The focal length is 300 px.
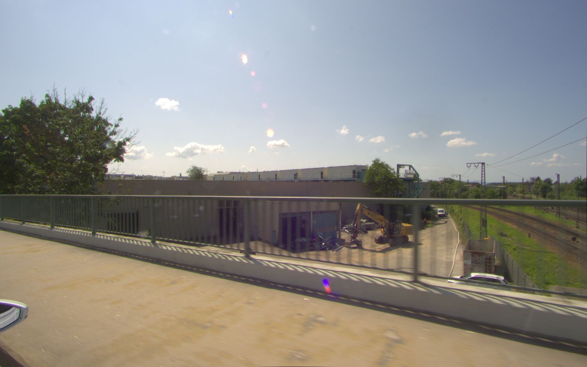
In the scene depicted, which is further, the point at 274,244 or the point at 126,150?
the point at 274,244

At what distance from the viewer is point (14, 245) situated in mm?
7208

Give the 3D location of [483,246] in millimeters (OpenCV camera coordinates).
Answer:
(21194, 6232, 33611)

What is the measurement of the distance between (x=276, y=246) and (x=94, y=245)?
119ft

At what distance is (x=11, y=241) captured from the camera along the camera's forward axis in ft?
25.7

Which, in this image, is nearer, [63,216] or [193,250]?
[63,216]

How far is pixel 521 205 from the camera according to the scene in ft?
9.16

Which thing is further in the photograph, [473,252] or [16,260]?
[473,252]

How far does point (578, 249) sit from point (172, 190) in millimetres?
61093

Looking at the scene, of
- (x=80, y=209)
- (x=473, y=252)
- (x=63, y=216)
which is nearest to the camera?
(x=80, y=209)

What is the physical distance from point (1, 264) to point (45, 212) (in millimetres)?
4258

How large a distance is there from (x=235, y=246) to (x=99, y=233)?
35.7 m

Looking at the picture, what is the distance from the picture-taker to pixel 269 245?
1703 inches

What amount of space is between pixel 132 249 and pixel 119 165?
47.2ft

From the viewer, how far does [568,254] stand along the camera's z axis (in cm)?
4099

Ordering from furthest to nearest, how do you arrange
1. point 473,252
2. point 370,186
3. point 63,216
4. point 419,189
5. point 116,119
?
point 419,189, point 370,186, point 473,252, point 116,119, point 63,216

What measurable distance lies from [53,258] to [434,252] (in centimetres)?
4177

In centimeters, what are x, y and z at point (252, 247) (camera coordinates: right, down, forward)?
(-580, 777, 4179)

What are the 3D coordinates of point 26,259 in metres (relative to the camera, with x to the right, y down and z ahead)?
(-5.17, 1.31, 5.81)

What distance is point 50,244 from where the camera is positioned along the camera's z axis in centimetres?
727

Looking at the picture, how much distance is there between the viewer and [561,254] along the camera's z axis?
41.5 meters

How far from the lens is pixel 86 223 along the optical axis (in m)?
7.64

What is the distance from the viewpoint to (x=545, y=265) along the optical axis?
113 feet
